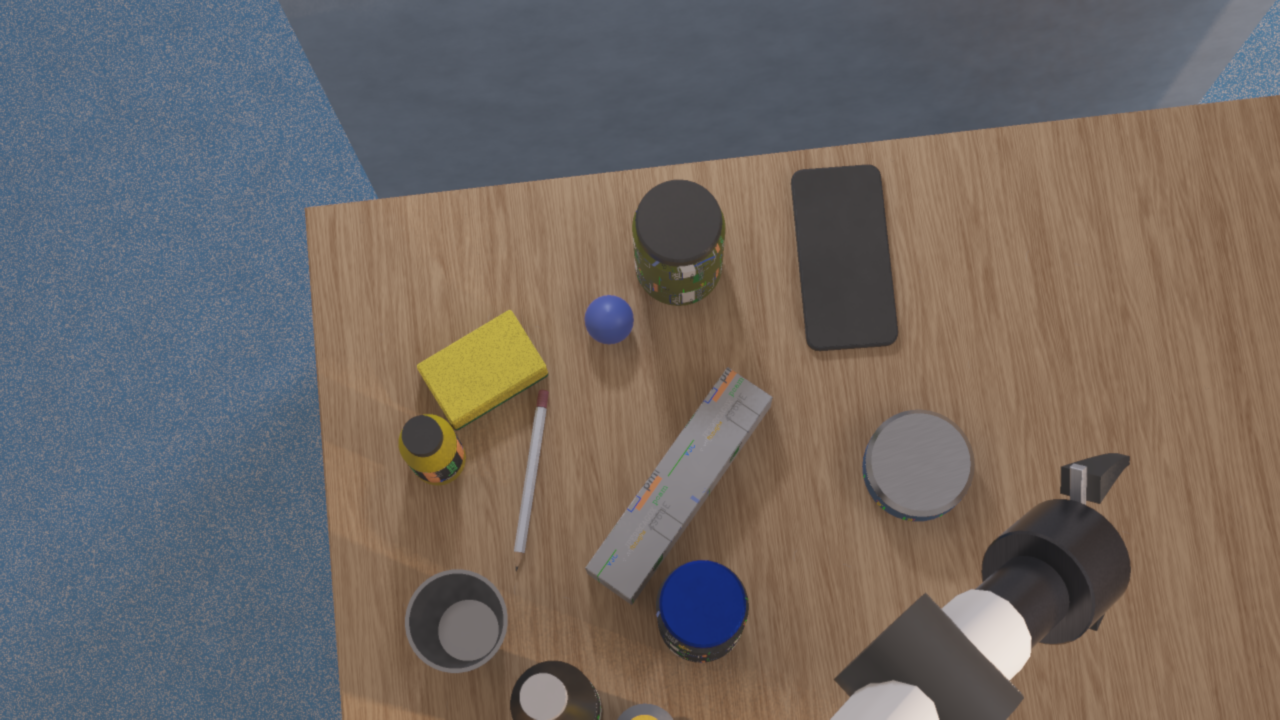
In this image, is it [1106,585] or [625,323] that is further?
[625,323]

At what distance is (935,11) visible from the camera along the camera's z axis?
1.714 m

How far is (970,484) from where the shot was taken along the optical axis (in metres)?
1.385

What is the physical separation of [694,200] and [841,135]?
0.705 metres

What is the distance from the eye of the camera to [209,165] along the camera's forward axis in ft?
8.049

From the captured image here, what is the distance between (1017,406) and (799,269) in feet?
0.680

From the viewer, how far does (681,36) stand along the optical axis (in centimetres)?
170.3

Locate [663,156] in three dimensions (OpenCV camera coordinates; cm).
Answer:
(2.7, -23.1, 201.7)

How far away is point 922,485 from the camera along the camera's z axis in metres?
1.382

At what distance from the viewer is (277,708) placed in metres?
2.277

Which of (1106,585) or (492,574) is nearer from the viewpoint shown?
(1106,585)

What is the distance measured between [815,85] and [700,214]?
561 millimetres

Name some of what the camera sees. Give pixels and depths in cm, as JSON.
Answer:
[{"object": "cup", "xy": [456, 621], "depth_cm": 139.5}]

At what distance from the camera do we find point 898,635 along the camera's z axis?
3.273 feet

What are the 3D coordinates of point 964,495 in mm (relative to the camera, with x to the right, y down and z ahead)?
(253, 105, 1384)

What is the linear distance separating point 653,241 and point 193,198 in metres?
1.270

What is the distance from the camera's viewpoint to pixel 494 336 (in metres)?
1.424

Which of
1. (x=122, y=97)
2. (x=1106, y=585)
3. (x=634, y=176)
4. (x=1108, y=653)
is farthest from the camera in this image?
(x=122, y=97)
